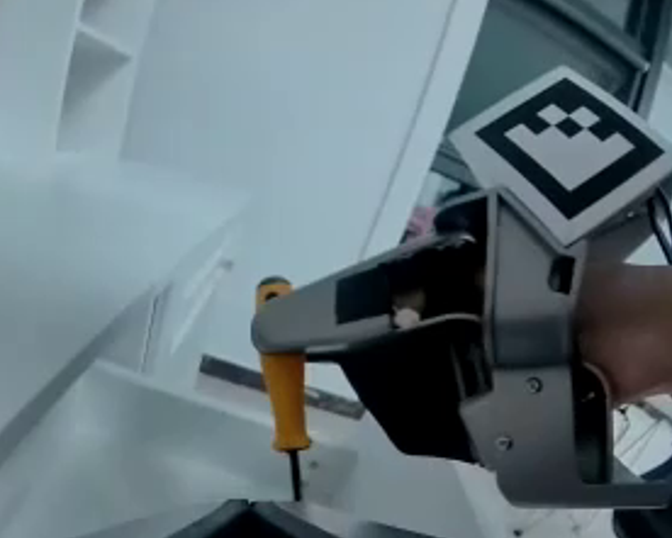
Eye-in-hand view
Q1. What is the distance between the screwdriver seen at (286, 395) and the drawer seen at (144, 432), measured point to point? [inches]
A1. Around 9.3 in.

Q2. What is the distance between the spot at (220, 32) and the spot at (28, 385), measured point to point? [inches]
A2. Around 46.8 in.

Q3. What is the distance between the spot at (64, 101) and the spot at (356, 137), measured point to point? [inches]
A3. Around 32.6 in.

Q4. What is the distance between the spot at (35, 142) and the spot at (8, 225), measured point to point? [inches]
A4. Around 17.1 in.

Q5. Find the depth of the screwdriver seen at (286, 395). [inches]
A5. Around 7.0 in.

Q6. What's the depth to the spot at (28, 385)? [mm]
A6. Around 107 mm.

